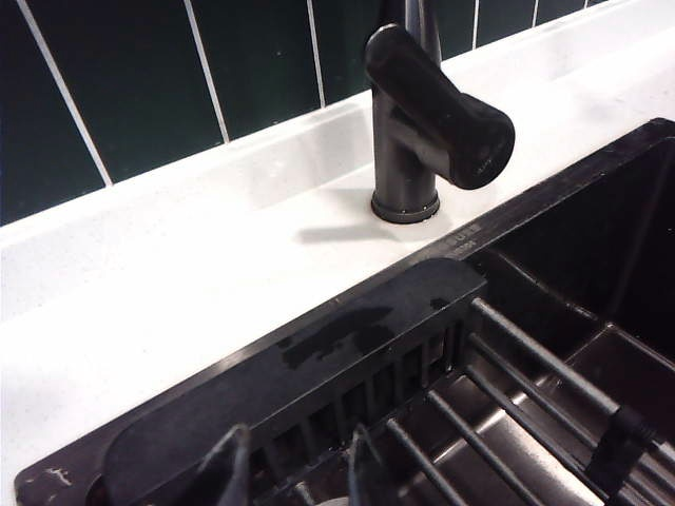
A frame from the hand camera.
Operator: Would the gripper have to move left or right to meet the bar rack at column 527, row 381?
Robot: right
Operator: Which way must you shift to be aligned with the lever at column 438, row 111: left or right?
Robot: right
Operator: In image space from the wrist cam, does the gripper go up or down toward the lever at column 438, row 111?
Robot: up
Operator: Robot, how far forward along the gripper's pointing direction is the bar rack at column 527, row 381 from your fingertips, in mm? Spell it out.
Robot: one hundred thirty-eight millimetres
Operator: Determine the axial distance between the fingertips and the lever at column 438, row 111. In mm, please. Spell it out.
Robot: one hundred fifty-eight millimetres
